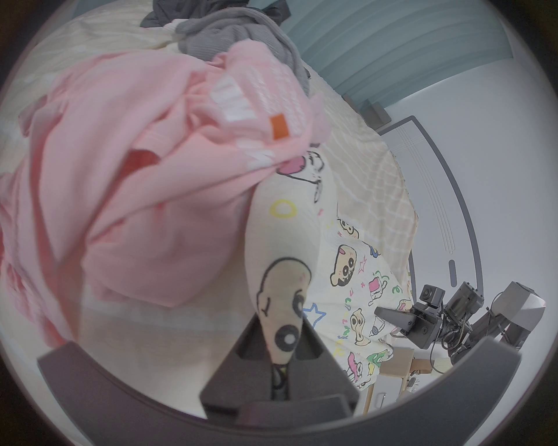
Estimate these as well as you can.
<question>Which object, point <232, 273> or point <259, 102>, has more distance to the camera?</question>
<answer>point <232, 273></answer>
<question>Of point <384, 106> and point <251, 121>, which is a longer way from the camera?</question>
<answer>point <384, 106></answer>
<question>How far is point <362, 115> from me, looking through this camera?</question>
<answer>119.2 centimetres</answer>
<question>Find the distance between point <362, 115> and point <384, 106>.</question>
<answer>25.6 centimetres</answer>
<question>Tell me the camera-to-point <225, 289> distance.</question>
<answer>10.3 centimetres</answer>
